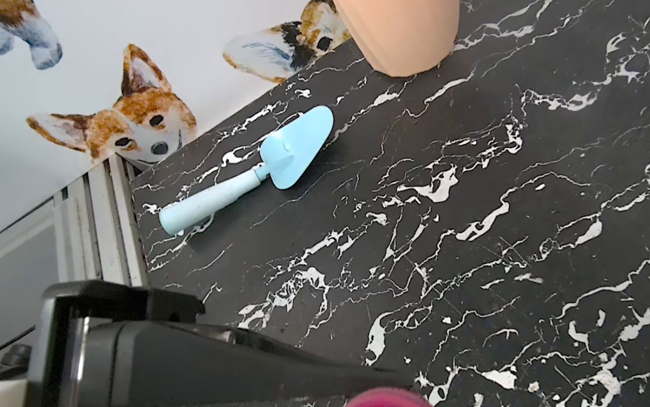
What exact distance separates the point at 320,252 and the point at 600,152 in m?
0.254

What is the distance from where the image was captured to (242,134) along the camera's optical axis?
0.497 metres

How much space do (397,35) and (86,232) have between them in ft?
1.297

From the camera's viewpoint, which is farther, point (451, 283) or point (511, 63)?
point (511, 63)

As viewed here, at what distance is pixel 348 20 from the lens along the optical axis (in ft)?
1.329

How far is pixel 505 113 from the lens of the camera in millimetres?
371

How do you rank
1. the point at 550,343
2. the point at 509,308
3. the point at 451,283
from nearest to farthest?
the point at 550,343, the point at 509,308, the point at 451,283

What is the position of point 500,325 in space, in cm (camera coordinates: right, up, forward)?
(13.2, -8.6, 29.8)

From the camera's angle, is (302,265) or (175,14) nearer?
(302,265)

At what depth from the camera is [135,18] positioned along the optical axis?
47.2 centimetres

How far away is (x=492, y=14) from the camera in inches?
16.85

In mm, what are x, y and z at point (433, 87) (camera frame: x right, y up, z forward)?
(112, 110, 418)

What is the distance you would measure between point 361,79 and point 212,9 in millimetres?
178

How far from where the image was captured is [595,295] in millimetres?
278

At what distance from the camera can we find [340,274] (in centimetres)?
37.2

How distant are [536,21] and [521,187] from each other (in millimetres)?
181

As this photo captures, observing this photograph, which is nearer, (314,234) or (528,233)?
(528,233)

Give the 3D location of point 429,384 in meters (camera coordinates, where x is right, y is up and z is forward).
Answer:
(0.079, -0.125, 0.301)

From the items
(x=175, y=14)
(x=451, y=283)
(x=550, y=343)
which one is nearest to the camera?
(x=550, y=343)

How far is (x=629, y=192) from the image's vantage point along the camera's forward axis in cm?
29.7

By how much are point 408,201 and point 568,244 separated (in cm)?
13.8

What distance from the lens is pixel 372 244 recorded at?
37.1cm

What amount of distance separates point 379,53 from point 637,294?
29.9cm
